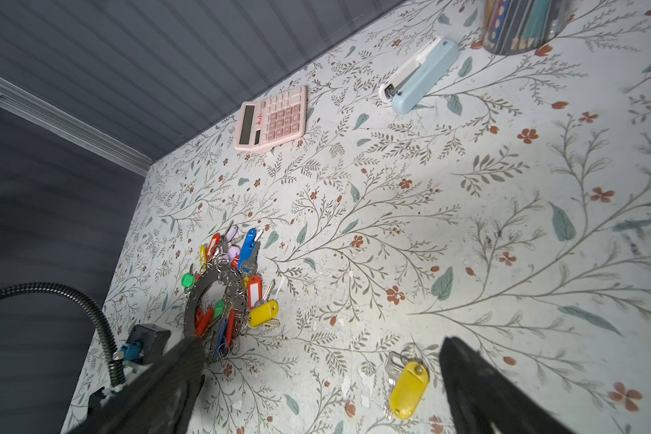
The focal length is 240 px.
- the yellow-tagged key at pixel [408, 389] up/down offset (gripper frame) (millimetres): 151 down
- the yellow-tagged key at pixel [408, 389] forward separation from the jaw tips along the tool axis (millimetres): 69
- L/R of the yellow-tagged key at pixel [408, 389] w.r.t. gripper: right
